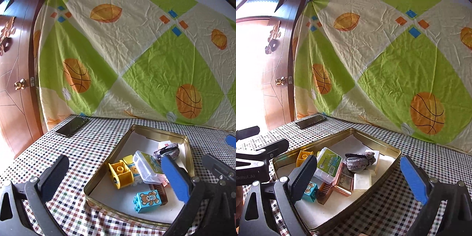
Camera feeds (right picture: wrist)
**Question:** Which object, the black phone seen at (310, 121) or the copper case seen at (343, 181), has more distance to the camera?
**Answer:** The black phone.

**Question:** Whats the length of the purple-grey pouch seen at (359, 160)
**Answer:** 6.5 cm.

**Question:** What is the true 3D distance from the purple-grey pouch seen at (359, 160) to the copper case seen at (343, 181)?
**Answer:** 5.5 cm.

